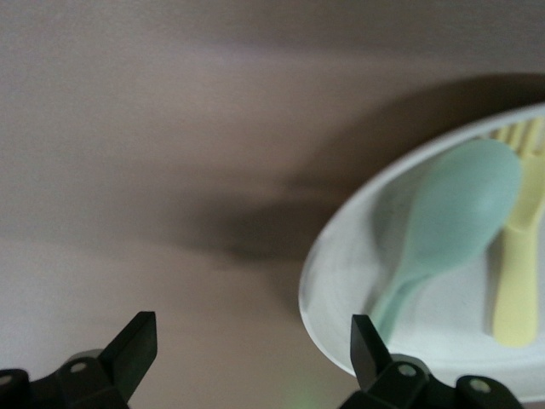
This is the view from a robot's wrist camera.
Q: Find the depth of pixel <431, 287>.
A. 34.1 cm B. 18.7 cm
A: B
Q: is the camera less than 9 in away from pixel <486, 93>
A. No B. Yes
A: B
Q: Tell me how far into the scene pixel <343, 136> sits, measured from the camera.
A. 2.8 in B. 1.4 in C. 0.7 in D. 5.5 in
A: D
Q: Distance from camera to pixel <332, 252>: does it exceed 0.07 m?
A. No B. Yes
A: B
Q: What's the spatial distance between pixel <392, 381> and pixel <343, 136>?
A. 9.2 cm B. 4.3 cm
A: A
